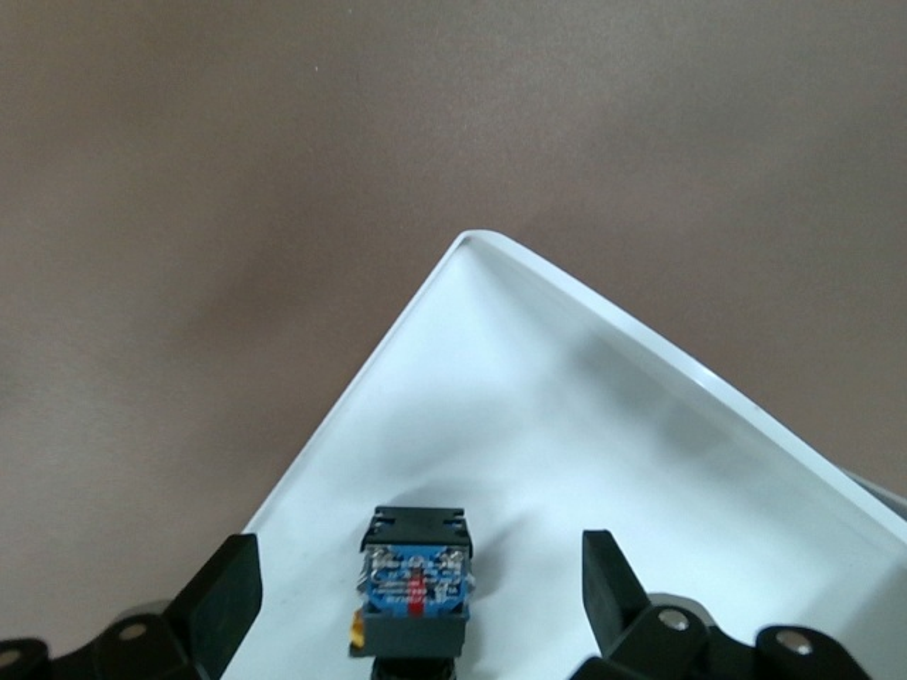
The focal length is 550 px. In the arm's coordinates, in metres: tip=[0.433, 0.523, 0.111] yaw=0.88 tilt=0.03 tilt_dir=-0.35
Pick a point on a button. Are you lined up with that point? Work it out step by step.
Button: pixel (415, 581)
Where the gripper would land: (425, 490)
Error right in the picture ≈ -0.003 m
Error up in the picture ≈ -0.014 m
Picture right, in the arm's axes = (cos(yaw), sin(yaw)) = (cos(0.88), sin(0.88)) = (0.637, 0.771)
Picture up, in the arm's axes = (-sin(yaw), cos(yaw)) = (-0.771, 0.637)
Move = error right × picture right + error up × picture up = -0.003 × (0.637, 0.771) + (-0.014) × (-0.771, 0.637) = (0.009, -0.011) m
New position = tip + move = (0.433, 0.523) + (0.009, -0.011) = (0.442, 0.512) m
Distance to move = √(0.009² + (-0.011)²) = 0.014 m
Lined up (within 0.02 m)? 0.014 < 0.02, so yes
